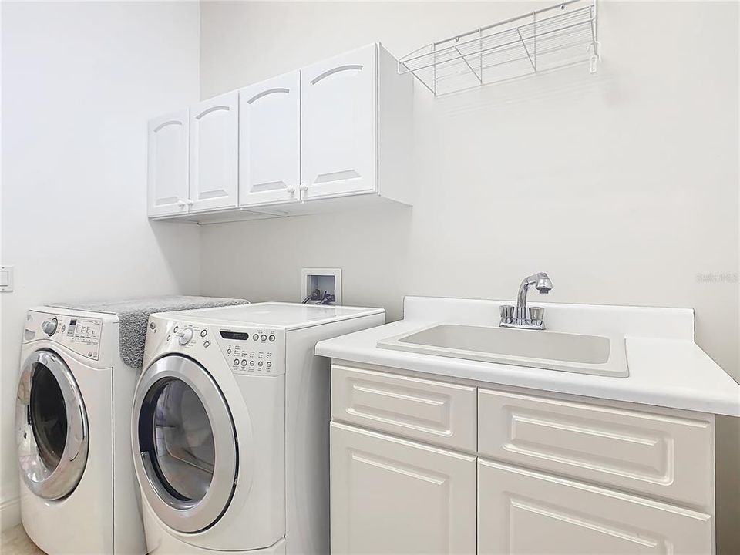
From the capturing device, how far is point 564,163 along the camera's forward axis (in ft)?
5.15

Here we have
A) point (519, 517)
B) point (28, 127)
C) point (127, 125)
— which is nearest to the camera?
point (519, 517)

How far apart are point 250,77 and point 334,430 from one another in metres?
1.99

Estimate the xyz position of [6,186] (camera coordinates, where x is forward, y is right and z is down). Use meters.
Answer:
(1.85, -1.53, -0.38)

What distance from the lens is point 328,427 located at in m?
1.52

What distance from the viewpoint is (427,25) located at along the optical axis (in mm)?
1840

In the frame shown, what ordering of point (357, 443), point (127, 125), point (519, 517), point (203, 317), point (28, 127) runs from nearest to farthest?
point (519, 517)
point (357, 443)
point (203, 317)
point (28, 127)
point (127, 125)

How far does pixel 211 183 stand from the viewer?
2.09 m

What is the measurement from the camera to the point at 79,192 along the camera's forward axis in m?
2.09

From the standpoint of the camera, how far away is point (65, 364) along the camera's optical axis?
1620 millimetres

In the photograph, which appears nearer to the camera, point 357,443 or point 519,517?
point 519,517

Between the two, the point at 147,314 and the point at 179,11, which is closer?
the point at 147,314

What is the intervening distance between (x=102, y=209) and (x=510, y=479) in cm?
218

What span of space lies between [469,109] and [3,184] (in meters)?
1.96

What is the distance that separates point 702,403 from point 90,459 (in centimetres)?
183

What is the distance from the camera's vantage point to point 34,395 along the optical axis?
69.3 inches

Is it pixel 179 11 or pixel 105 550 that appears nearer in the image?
pixel 105 550

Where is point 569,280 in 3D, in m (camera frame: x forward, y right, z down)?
(1.57, 0.71, 0.01)

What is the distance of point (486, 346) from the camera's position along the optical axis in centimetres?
162

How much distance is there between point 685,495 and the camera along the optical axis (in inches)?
34.4

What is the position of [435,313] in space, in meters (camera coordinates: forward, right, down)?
(1.81, 0.27, 0.15)

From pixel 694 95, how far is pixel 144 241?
248 cm

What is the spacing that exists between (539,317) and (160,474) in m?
1.42
